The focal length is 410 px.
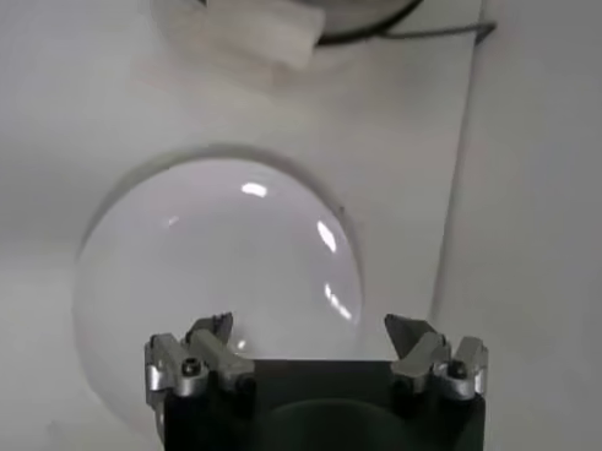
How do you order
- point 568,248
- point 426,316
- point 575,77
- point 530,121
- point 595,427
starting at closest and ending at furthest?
1. point 595,427
2. point 568,248
3. point 575,77
4. point 530,121
5. point 426,316

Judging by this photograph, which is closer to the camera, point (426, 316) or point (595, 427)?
point (595, 427)

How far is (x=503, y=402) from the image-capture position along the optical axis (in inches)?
15.94

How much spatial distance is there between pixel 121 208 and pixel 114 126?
0.312 ft

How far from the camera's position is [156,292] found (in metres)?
0.431

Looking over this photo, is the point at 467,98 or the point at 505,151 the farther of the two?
the point at 467,98

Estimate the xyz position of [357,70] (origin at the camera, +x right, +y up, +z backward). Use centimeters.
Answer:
(7.0, 19.4, -51.2)

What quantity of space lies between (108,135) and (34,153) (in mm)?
74

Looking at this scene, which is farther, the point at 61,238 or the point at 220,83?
the point at 220,83

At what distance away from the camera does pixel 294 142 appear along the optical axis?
0.485m

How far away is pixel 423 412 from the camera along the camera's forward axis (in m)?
0.141

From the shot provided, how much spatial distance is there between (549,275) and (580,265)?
3.1 centimetres

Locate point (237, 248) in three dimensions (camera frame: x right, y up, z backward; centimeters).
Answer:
(-7.2, -2.6, -45.8)

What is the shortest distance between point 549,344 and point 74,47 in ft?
1.828

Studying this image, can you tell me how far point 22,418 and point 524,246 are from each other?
0.537 metres

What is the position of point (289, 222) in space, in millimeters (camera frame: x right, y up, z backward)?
(-13, 3, -471)

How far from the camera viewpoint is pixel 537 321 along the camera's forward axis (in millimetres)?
387

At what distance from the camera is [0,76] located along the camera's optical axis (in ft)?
1.329

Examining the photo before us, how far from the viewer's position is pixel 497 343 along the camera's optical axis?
427 millimetres

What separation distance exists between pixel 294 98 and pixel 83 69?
23.2 centimetres

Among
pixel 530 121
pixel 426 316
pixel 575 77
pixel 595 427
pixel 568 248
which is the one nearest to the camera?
pixel 595 427

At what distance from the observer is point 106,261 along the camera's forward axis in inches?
16.00

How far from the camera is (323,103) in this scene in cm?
49.7
